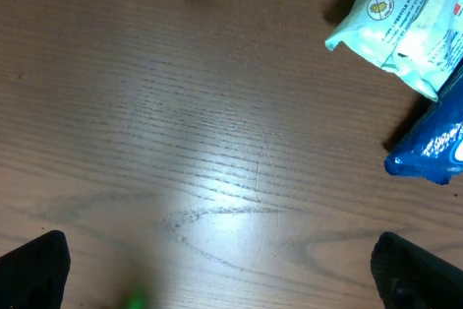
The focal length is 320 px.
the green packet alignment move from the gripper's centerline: right: 4.3 inches, then up: 2.5 inches
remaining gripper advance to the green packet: 4.2 inches
